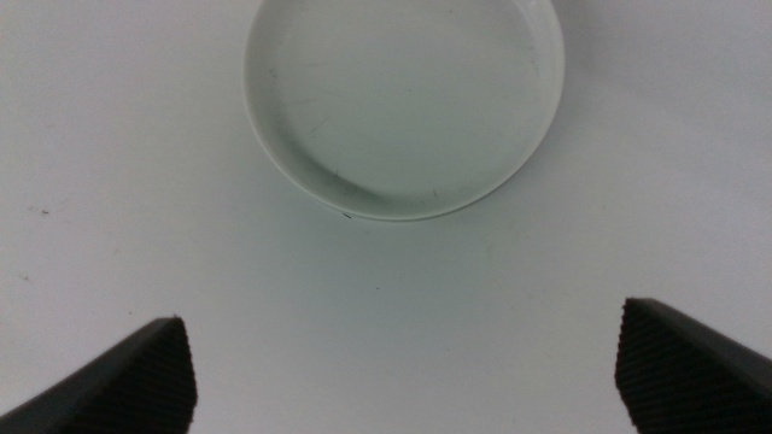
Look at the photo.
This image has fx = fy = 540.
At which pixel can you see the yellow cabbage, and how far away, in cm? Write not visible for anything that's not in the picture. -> not visible
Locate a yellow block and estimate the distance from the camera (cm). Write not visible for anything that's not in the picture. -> not visible
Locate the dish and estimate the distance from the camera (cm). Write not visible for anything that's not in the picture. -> (404, 101), 32.7 centimetres
